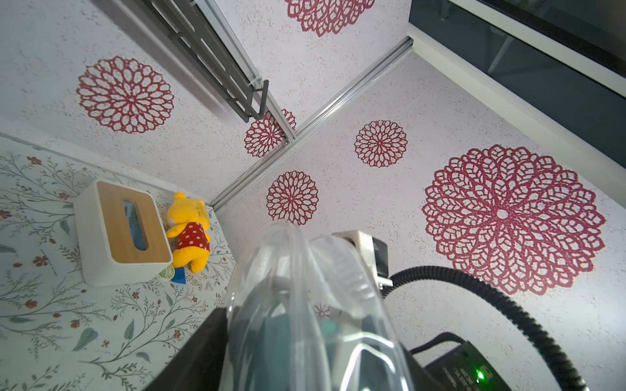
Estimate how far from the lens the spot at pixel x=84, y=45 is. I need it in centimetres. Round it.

~37 centimetres

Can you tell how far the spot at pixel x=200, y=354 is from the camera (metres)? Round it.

~0.07 metres

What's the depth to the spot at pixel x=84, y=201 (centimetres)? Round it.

~39 centimetres

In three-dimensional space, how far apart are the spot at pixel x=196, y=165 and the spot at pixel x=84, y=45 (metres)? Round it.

~0.37 metres

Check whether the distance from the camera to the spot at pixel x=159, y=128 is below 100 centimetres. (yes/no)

yes

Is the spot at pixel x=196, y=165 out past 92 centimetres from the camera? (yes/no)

no

